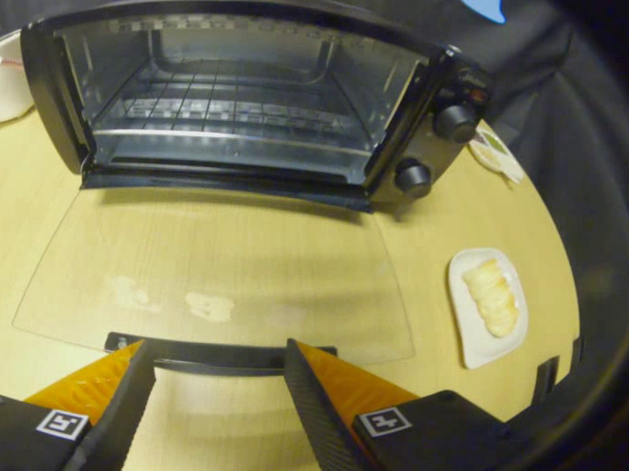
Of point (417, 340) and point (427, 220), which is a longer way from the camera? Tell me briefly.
Given point (417, 340) and point (427, 220), the farther one from the lens is point (427, 220).
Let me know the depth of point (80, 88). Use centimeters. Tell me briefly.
Point (80, 88) is at a depth of 14.4 cm.
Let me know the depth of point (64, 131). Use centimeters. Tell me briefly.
Point (64, 131) lies at roughly 15.3 cm from the camera.
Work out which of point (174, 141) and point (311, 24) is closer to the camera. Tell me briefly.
Of point (174, 141) and point (311, 24), nearest the camera position is point (311, 24).
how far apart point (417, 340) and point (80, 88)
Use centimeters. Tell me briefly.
Going straight from point (417, 340) to point (80, 88) covers 37.4 cm.
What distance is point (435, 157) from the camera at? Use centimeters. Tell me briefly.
The camera sees point (435, 157) at a depth of 23.6 cm.
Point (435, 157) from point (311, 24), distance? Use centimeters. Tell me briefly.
The distance separating point (435, 157) and point (311, 24) is roughly 15.7 cm.
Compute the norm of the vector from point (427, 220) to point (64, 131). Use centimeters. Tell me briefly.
distance from point (427, 220) to point (64, 131) is roughly 38.4 cm
